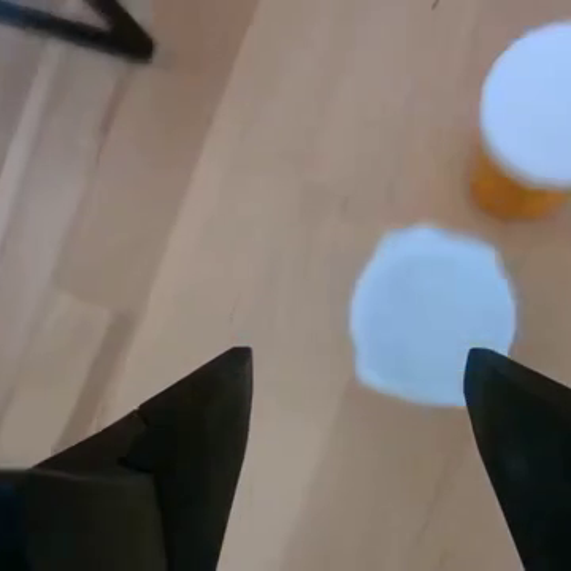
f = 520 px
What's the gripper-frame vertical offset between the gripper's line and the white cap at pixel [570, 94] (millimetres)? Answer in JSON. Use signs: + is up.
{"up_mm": 58}
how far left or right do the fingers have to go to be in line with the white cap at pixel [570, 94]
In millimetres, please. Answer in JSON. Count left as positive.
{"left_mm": -60}
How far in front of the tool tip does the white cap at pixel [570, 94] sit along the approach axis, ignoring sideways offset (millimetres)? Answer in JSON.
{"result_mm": 50}
